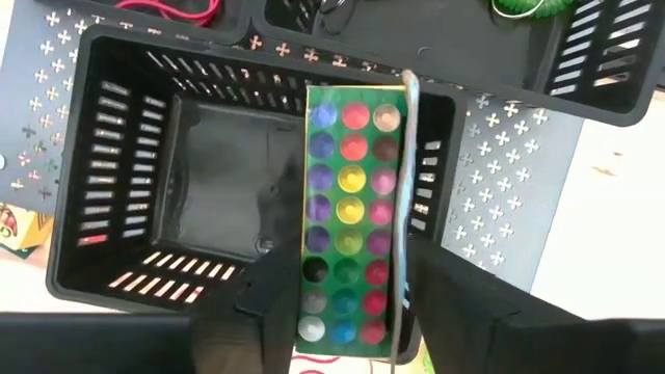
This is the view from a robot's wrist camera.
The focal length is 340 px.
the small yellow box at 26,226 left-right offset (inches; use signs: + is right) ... -11.4
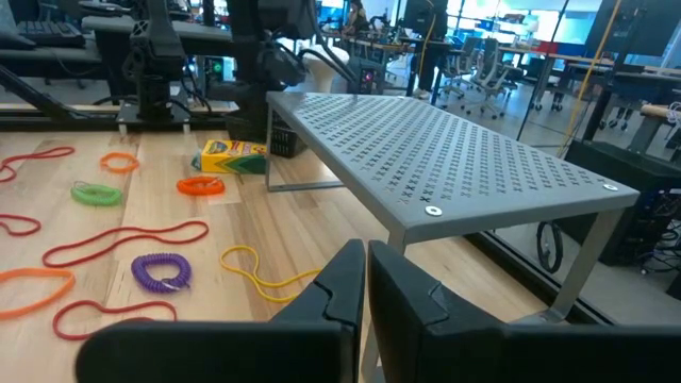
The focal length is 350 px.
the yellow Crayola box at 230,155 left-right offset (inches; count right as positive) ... -6.8
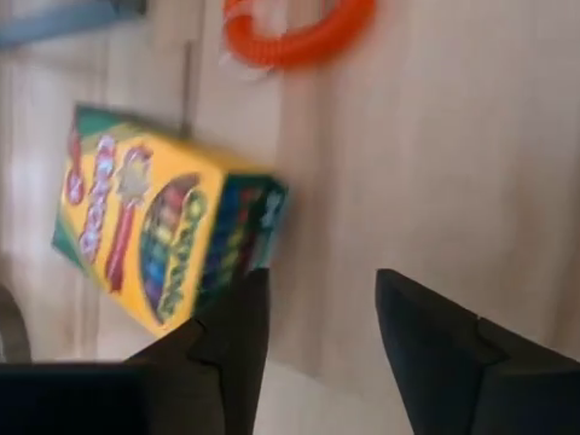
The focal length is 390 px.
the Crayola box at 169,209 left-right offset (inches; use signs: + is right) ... -2.1
